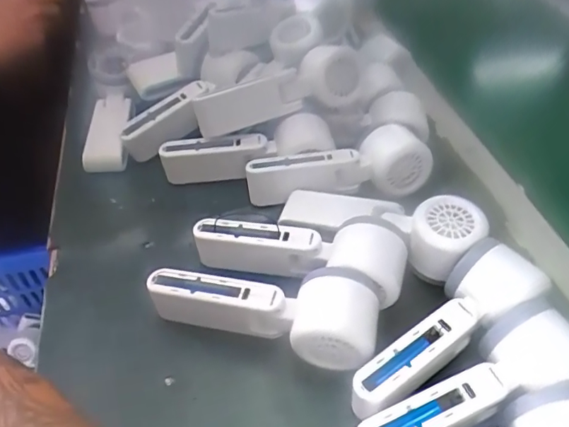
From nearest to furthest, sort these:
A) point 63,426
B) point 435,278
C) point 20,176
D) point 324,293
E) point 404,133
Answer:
point 63,426 < point 324,293 < point 435,278 < point 404,133 < point 20,176

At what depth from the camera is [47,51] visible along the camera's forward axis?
0.54m

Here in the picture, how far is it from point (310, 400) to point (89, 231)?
268mm

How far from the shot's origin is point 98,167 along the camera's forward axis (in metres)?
0.50

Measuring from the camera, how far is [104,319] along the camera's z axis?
0.38m

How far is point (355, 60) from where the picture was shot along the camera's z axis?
1.518 feet

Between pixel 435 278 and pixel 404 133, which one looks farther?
pixel 404 133

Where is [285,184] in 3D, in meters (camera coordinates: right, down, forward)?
(0.001, -0.026, 0.439)

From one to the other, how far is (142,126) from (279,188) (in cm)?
14.6

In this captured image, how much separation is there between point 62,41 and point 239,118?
183 mm

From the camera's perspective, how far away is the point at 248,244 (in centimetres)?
38.5

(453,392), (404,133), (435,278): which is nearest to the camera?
(453,392)

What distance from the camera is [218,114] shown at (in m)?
0.47

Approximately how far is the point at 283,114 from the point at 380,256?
0.573ft

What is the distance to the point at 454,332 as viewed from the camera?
330 mm

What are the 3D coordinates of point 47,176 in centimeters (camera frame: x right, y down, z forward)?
(-36.0, -5.6, 75.3)

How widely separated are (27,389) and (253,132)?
277 millimetres

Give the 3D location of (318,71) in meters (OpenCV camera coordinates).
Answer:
(0.032, -0.133, 0.463)

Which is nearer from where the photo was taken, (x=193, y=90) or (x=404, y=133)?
(x=404, y=133)

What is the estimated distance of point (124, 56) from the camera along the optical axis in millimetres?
479

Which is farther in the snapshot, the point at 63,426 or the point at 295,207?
the point at 295,207

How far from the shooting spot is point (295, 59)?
0.48 metres

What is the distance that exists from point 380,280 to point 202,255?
14.3 centimetres
